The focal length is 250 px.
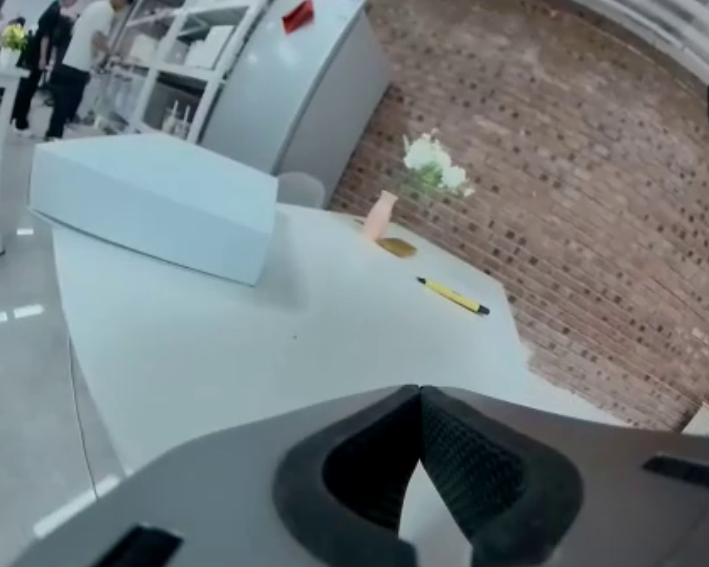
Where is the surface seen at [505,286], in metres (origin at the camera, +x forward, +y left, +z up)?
(1.194, -0.791, -0.025)

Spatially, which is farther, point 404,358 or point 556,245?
point 556,245

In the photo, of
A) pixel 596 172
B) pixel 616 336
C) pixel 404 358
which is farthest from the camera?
pixel 616 336

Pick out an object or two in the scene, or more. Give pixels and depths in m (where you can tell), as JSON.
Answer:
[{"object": "white box", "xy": [159, 198]}, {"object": "brick wall", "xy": [598, 221], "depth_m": 0.905}, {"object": "pink vase", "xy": [382, 215], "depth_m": 0.641}]

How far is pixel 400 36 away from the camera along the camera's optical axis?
3.762ft

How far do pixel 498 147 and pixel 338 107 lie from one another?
833mm

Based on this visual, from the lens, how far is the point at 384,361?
9.45 inches

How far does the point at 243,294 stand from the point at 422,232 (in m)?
1.228

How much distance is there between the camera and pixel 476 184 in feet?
3.802

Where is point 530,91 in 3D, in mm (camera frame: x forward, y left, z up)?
(916, -883, 1022)

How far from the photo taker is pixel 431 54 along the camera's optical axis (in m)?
1.100

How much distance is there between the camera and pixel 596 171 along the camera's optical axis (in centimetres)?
85.4

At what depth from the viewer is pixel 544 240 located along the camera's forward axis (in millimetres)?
1058

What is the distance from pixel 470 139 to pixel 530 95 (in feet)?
1.413

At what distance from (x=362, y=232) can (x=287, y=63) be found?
32.79 inches

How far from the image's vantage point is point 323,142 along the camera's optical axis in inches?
43.76

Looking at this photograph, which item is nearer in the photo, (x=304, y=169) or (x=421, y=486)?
(x=421, y=486)

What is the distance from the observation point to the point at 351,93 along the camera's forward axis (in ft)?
3.367
